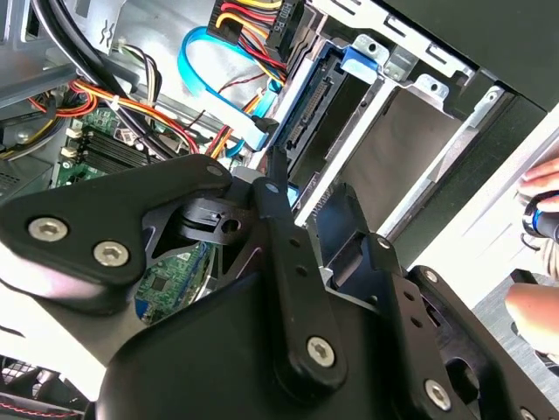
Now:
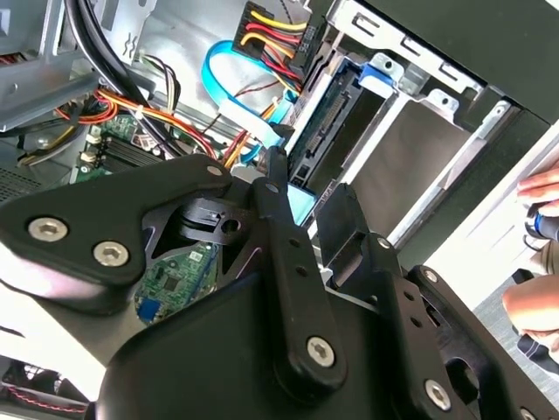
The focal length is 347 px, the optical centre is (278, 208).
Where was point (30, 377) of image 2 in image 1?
[8, 380]
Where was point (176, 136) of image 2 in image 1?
[161, 130]
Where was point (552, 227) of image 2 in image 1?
[551, 224]
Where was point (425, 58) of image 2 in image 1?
[411, 39]
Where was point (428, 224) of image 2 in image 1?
[417, 219]
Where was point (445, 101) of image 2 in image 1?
[433, 87]
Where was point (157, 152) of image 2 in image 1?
[140, 147]
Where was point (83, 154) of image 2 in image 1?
[63, 149]
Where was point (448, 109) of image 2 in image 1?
[437, 96]
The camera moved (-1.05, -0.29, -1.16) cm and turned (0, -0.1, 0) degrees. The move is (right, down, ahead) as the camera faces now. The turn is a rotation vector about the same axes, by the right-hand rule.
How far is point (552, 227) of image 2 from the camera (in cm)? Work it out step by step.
Match in image 1: (551, 224)
Lens distortion: small
Without the rotation = (551, 224) rotated by (0, 0.1, 0) degrees = (552, 224)
Disparity in y = 224 - 227 = -3 px, too small to triangulate
Depth ≈ 36.0 cm
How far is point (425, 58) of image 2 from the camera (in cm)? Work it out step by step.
Match in image 1: (411, 39)
Lens distortion: small
Without the rotation = (411, 39) rotated by (0, 0.1, 0) degrees = (412, 39)
Disparity in y = 39 - 58 = -19 px
Pixels from centre = 39 - 208 = -169 px
Depth = (focal length × move down - pixels from centre × move ahead) / disparity = (347 × (-0.29) - (-169) × (-1.16)) / (-19) = (-100.63 - 196.04) / (-19) = -296.67 / (-19) = 15.6 cm
